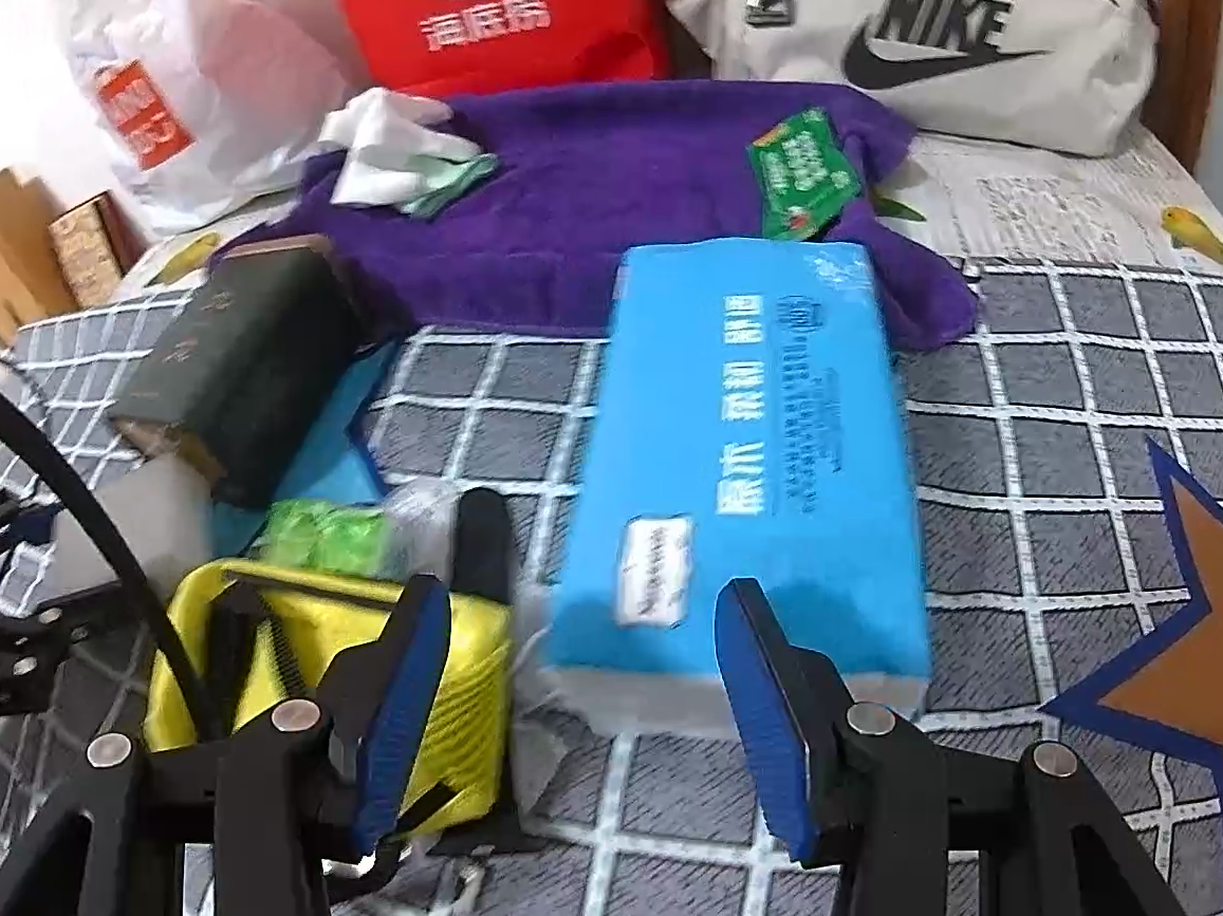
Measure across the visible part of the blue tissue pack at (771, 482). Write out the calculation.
True size ≈ 8.4 cm
Edges: (577, 500), (908, 470)
Apparent size = √((908 - 577)² + (500 - 470)²) = 332 px
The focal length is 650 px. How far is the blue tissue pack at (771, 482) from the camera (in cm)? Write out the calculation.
Distance from the camera = focal length · true size / apparent size = 650 · 8.4 / 332 = 16.4 cm
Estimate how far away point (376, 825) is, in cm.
6.7
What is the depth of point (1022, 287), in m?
0.24
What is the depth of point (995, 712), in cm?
14.3
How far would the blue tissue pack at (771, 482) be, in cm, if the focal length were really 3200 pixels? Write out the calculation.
Distance from the camera = focal length · true size / apparent size = 3200 · 8.4 / 332 = 81.0 cm
